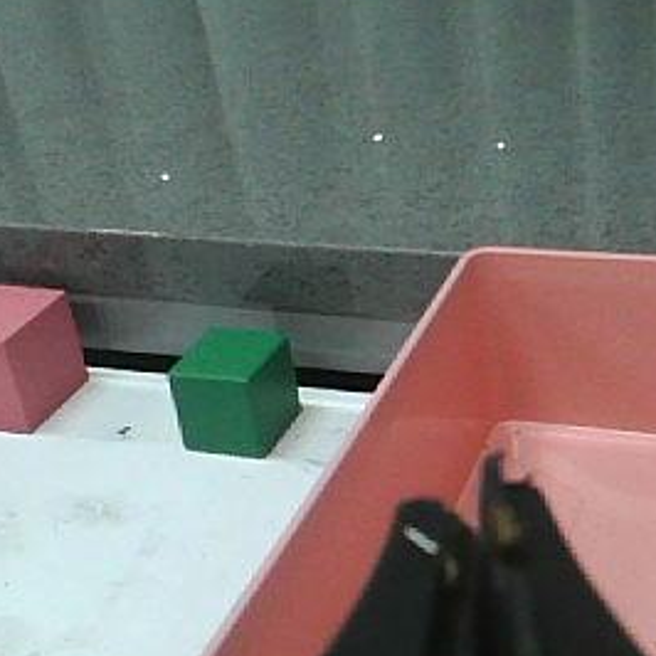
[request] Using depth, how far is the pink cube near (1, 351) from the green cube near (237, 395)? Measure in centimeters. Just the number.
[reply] 14.1
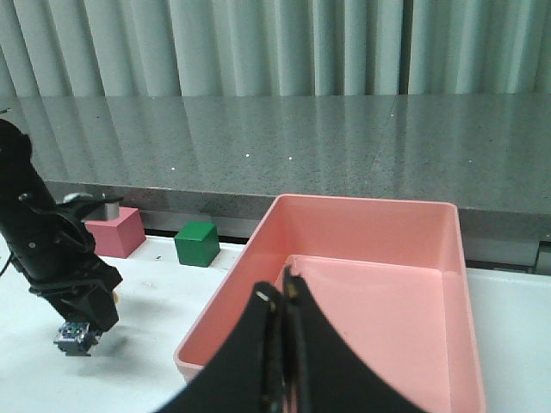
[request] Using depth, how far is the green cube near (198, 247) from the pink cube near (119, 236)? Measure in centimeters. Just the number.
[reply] 13.7
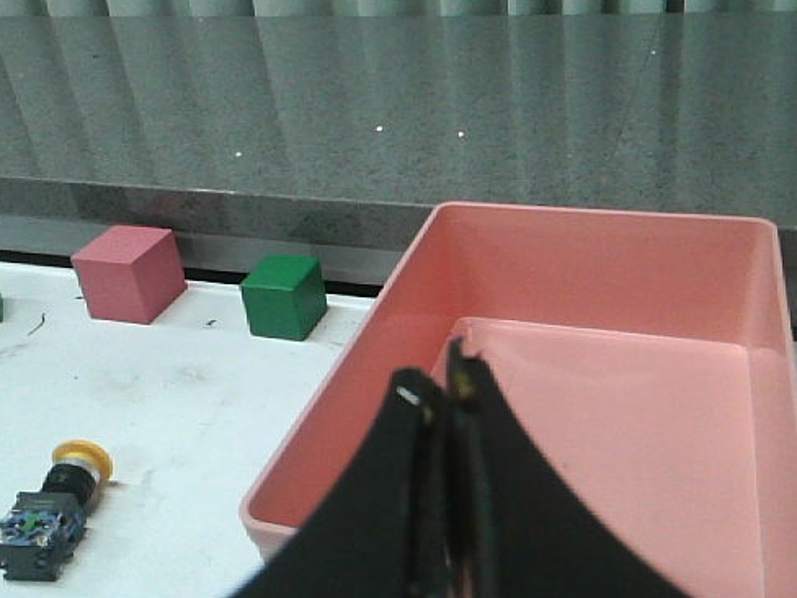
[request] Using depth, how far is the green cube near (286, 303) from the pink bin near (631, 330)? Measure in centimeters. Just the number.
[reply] 26.5
